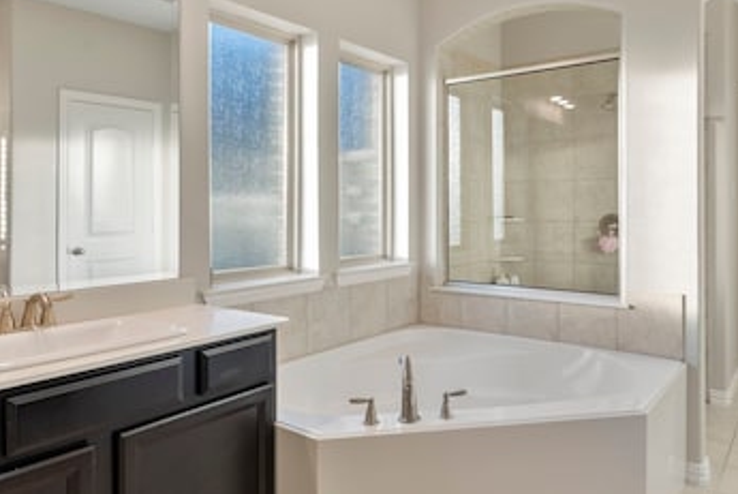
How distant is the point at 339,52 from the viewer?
296 cm

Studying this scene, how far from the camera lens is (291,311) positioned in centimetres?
279

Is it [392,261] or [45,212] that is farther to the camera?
[392,261]

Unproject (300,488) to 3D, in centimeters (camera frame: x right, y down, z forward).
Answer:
(-20, 76, 198)

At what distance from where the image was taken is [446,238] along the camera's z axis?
138 inches

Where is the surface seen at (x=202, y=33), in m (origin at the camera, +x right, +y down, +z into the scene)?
(-0.64, -0.85, 2.35)

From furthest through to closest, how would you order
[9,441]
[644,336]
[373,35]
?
[373,35] > [644,336] > [9,441]

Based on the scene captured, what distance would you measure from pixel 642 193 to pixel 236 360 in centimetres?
191

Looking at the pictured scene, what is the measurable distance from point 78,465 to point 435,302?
85.4 inches

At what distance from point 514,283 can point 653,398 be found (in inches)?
59.7

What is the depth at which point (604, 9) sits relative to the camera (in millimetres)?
2689

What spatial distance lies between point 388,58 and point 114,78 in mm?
1601

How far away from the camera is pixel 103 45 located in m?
2.08

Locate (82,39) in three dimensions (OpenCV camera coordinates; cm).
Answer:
(-93, -69, 202)

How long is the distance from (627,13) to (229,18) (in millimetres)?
1837

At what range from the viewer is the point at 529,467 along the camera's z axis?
198 centimetres

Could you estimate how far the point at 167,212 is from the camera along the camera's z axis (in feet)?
7.47

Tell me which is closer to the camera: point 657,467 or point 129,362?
point 129,362

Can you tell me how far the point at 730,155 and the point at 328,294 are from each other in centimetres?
277

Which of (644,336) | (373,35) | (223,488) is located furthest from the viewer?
(373,35)

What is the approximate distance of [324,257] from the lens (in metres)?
2.92

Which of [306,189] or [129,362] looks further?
[306,189]

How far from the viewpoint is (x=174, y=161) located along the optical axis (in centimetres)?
227
